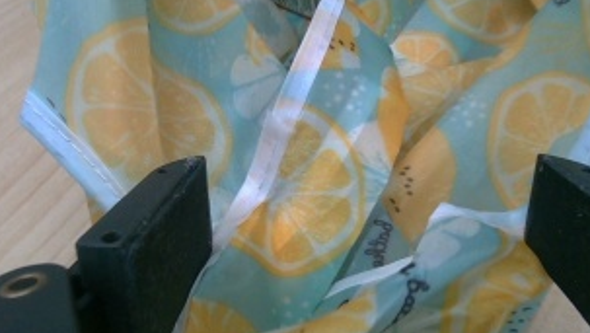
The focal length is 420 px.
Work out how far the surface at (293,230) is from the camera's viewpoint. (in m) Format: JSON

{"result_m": 0.116}

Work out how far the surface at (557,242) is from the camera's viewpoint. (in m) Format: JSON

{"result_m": 0.081}

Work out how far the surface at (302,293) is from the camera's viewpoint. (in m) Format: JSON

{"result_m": 0.112}

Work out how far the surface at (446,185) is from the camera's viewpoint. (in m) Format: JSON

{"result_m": 0.104}

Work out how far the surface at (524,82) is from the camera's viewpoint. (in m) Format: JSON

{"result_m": 0.114}

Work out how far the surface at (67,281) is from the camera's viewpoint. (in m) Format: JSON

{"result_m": 0.064}

